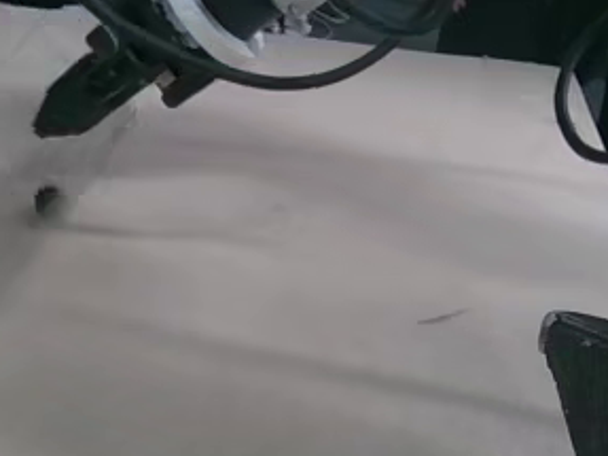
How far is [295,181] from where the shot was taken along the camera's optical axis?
0.47 meters

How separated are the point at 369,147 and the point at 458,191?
2.45 inches

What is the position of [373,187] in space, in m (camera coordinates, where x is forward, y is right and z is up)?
(0.479, 0.037, 0.022)

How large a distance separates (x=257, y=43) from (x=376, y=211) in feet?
0.42

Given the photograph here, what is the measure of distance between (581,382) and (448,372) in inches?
10.53

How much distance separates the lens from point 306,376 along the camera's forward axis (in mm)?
346

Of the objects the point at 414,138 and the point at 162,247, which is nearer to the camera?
the point at 162,247

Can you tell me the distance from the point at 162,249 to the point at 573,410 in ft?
1.06

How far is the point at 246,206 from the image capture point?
0.45 metres

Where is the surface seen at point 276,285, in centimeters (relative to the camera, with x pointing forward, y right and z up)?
(39.4, -1.3, -2.7)

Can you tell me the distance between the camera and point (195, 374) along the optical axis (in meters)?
0.34

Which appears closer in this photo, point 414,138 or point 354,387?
point 354,387

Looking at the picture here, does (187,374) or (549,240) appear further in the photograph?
(549,240)

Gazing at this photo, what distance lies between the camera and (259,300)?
38.3 cm

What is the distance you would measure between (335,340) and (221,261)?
0.07 m

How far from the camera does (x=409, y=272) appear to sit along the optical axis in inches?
16.35

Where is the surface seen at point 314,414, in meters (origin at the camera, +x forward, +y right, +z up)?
(0.328, 0.004, -0.073)

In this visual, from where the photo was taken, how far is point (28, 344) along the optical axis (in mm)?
340

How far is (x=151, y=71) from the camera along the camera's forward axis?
37.1 cm

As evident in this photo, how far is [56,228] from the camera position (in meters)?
0.41

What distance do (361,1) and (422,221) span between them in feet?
0.45
